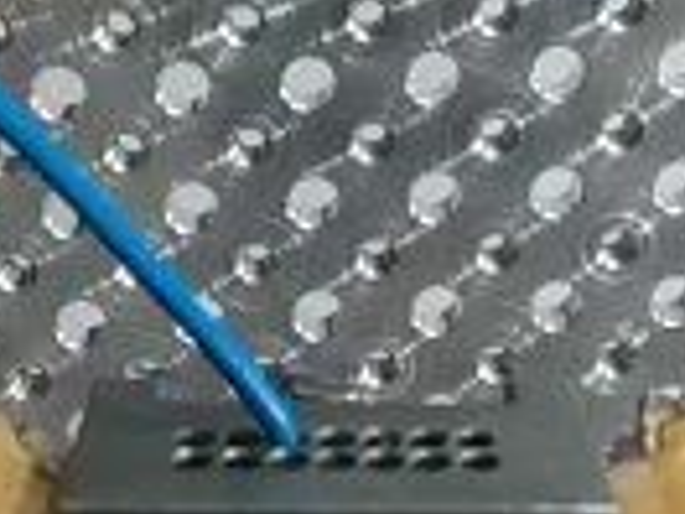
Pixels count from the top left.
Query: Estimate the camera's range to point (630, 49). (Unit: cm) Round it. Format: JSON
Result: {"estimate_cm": 25}
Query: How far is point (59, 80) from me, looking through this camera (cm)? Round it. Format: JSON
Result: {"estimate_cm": 25}
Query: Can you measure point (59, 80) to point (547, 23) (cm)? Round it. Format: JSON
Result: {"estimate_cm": 8}
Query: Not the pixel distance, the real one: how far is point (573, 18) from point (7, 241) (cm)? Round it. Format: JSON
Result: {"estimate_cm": 10}
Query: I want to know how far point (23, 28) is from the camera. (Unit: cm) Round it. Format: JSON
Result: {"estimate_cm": 25}
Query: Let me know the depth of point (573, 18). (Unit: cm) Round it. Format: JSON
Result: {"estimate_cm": 25}
